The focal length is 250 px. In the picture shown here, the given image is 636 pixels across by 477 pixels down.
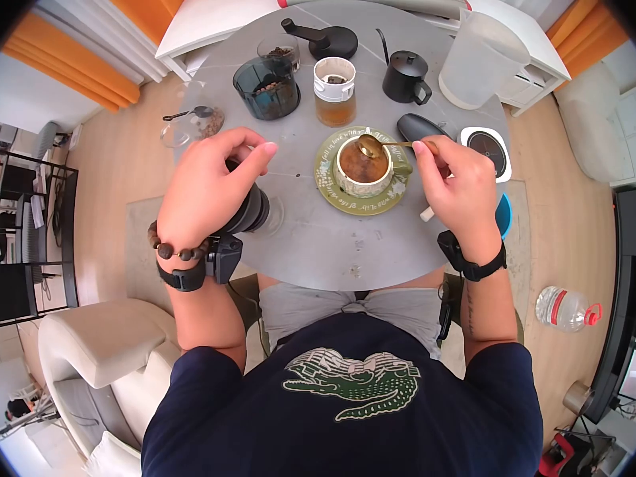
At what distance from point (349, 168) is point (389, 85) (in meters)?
0.211

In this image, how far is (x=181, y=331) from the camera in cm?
29.3

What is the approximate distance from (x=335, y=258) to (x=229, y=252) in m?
0.223

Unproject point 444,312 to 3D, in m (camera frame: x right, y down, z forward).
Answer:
(0.380, 0.219, 0.640)

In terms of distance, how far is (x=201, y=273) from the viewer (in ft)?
0.813

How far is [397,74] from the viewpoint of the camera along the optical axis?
36.7 centimetres

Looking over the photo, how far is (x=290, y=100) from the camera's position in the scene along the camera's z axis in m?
0.422

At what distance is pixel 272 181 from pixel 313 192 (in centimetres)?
8.2

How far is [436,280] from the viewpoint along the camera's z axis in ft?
1.891

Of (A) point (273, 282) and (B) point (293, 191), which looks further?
(A) point (273, 282)

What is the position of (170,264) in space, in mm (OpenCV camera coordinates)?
(-148, 24, 213)

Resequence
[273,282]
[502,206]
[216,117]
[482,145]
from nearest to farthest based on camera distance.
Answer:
[482,145]
[216,117]
[273,282]
[502,206]

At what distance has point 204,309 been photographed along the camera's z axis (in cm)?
27.2

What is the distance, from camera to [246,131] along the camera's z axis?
9.50 inches

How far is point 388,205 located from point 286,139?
0.230m

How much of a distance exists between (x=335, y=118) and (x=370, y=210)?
186 millimetres

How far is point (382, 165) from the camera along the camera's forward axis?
0.365m

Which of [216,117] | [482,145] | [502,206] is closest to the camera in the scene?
[482,145]

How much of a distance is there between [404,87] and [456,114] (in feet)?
0.434

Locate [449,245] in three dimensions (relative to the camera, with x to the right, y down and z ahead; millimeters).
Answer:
(183, 8, 307)

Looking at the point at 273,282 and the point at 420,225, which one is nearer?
the point at 420,225

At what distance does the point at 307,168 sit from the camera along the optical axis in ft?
1.434

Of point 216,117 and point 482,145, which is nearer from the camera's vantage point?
point 482,145
